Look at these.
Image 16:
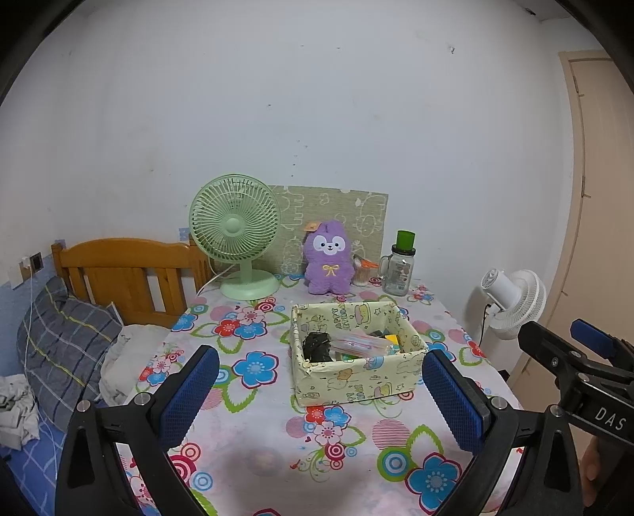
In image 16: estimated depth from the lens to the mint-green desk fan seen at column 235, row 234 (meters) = 0.515
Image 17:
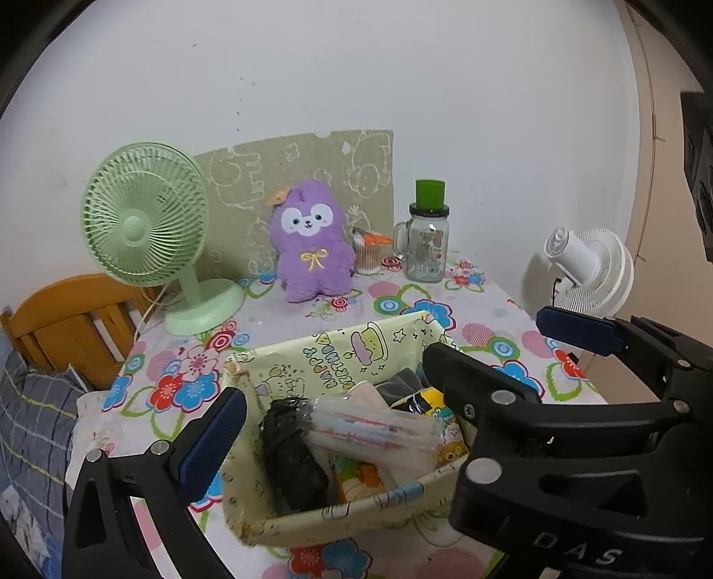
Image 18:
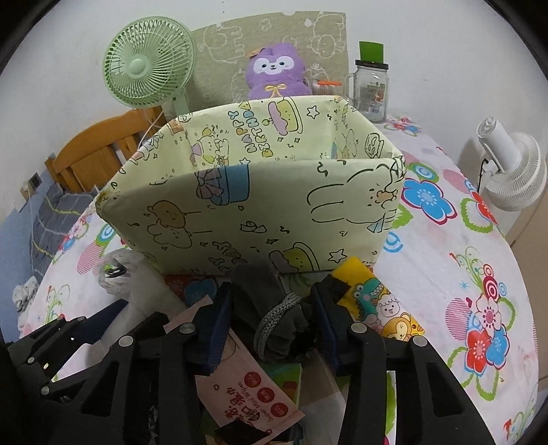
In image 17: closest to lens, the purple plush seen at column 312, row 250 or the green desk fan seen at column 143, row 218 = green desk fan
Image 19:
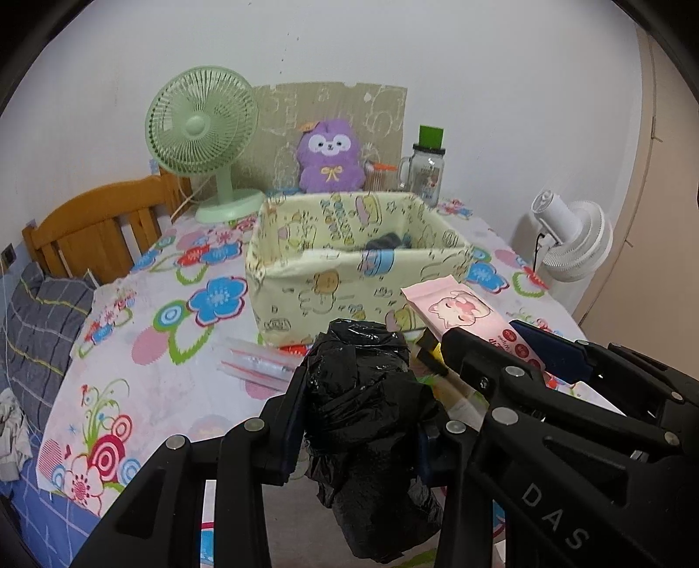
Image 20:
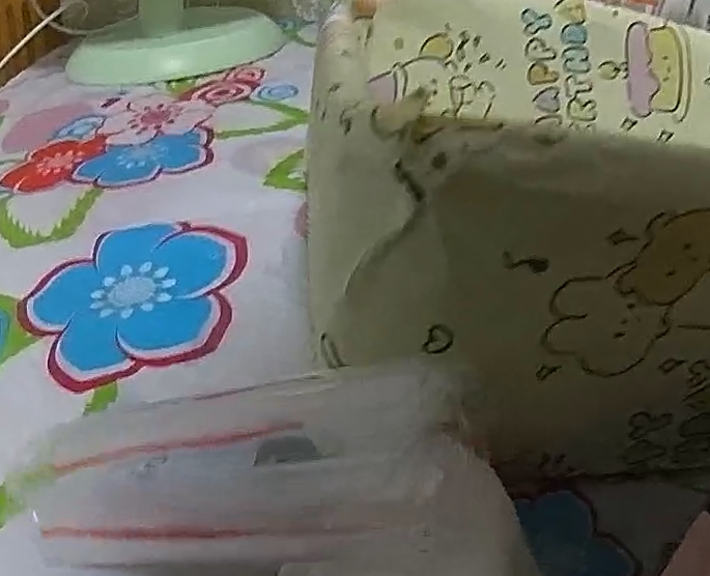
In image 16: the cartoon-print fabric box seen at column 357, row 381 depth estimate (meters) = 0.322
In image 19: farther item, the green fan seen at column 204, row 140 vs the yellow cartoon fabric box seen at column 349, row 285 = green fan
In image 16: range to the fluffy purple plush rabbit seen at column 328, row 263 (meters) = 0.671
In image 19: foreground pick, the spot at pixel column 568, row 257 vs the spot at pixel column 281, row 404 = spot at pixel column 281, row 404
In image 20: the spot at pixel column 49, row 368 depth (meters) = 0.192
